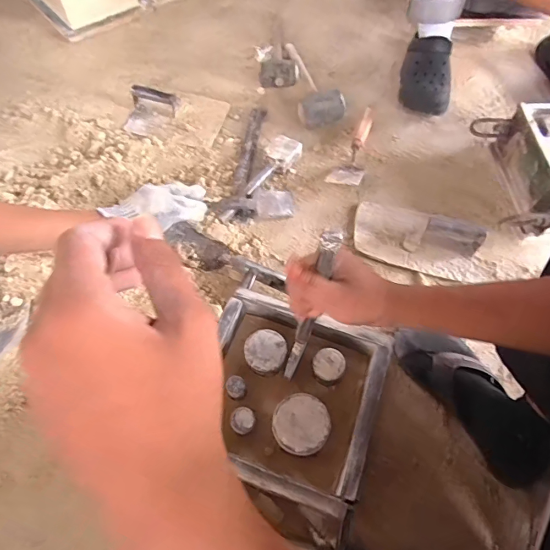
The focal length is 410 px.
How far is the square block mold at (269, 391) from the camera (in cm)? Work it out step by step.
Edges: (325, 318), (281, 496)
Physical span ≈ 25.5 cm
Span in pixels = sqrt((325 - 281)^2 + (496 - 318)^2) = 183 px
Depth = focal length * physical span / span in pixels = 410 * 25.5 / 183 = 57.1 cm
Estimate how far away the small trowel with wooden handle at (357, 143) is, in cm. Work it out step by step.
Edges: (370, 108), (326, 182)
Physical span ≈ 18.8 cm
Span in pixels = sqrt((370 - 326)^2 + (182 - 108)^2) = 86 px
Depth = focal length * physical span / span in pixels = 410 * 18.8 / 86 = 89.6 cm
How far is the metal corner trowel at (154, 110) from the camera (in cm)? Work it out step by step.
Edges: (130, 93), (179, 103)
Physical span ≈ 11.1 cm
Span in pixels = sqrt((179 - 130)^2 + (103 - 93)^2) = 50 px
Depth = focal length * physical span / span in pixels = 410 * 11.1 / 50 = 91.0 cm
